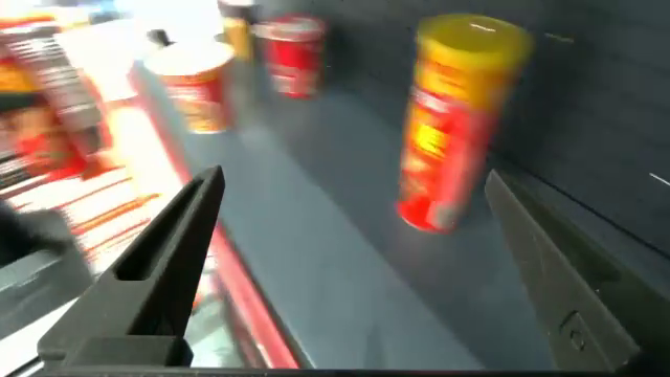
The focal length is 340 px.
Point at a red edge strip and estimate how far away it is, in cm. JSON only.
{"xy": [233, 275], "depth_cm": 35.7}
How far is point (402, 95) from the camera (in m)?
0.512
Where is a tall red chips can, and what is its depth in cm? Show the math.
Position in the image: (294, 32)
Edge pixels: (268, 66), (322, 46)
Size in pixels = √((322 - 268)² + (66 - 46)²) = 58 px
Real size ≈ 9.1 cm
Distance = focal length · real size / size in pixels = 340 · 9.1 / 58 = 53.3 cm
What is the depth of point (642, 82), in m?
0.281
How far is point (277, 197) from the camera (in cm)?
42.5
